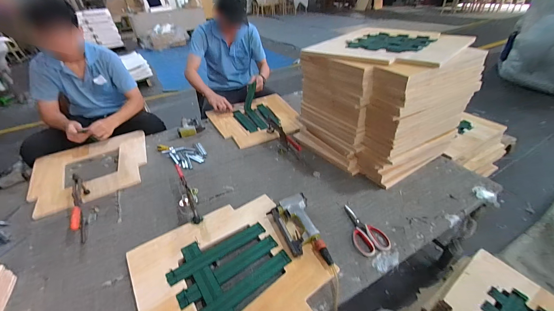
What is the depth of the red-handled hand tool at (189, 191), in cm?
89.2
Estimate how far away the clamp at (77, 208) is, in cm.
88.3
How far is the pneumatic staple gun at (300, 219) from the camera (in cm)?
75.2
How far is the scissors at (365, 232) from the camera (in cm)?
77.2
